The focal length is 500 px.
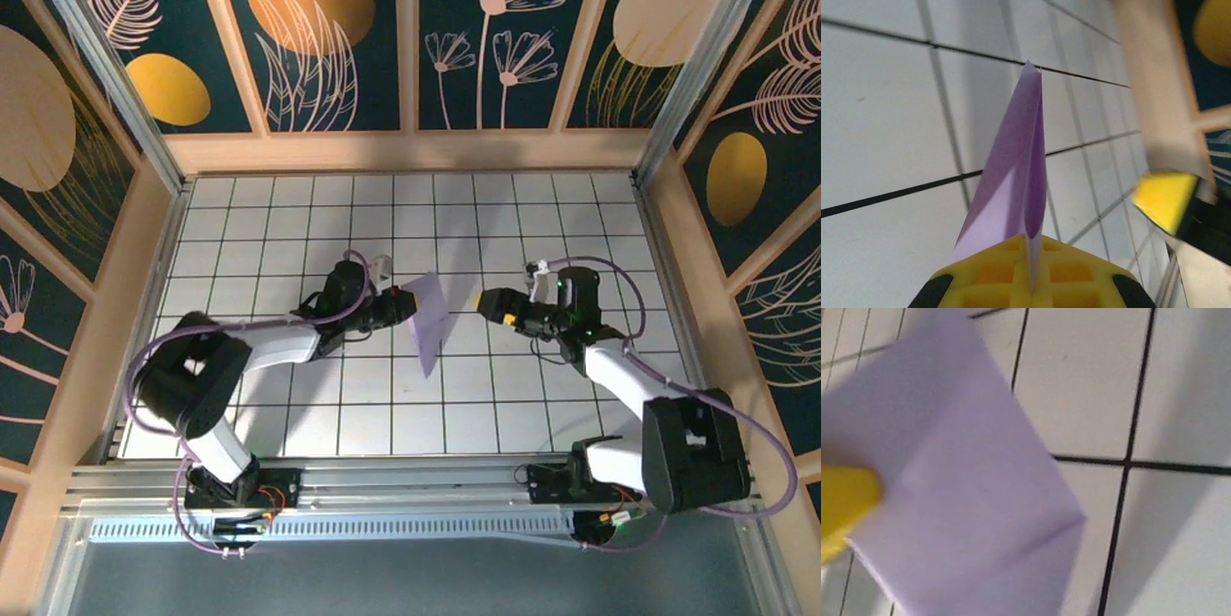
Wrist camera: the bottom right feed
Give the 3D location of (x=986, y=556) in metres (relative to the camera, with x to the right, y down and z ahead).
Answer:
(-0.016, 0.037, 0.198)

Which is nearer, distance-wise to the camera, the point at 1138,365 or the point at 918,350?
the point at 918,350

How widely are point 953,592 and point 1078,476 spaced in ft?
0.293

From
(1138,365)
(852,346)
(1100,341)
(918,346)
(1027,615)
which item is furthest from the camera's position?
(852,346)

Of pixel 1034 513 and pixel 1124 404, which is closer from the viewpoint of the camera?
pixel 1034 513

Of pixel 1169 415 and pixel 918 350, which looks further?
pixel 1169 415

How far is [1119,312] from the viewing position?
25.5cm

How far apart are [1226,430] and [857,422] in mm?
147

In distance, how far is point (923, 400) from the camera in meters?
0.190

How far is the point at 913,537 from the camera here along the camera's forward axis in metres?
0.201

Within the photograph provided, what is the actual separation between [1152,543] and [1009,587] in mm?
63

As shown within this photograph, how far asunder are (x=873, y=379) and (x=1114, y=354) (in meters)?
0.121

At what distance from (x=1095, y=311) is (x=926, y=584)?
6.52 inches

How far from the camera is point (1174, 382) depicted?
0.724 feet

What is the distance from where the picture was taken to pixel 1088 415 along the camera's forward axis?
0.257 meters

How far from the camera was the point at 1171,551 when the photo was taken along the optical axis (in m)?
0.207

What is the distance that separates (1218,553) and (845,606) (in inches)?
14.25

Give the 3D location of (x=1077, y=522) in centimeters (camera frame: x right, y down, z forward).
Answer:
(2.1, 2.4, 20.2)

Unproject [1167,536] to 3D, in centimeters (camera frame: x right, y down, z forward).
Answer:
(5.8, 3.0, 20.9)

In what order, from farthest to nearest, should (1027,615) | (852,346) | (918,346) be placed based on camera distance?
(852,346)
(1027,615)
(918,346)

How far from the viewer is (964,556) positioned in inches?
7.83

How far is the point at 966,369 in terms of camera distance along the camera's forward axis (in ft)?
0.605

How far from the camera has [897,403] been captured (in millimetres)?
194
